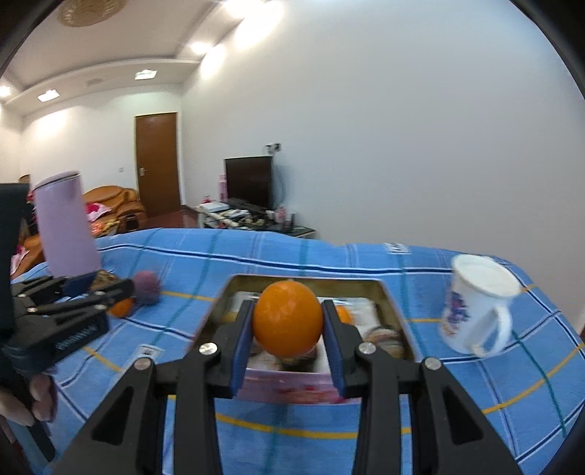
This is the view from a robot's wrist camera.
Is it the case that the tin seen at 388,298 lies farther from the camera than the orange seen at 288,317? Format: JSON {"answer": true}
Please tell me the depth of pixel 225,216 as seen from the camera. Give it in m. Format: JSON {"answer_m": 2.01}
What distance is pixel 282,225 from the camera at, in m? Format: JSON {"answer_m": 1.59}
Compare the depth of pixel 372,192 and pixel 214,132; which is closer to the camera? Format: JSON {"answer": "pixel 372,192"}
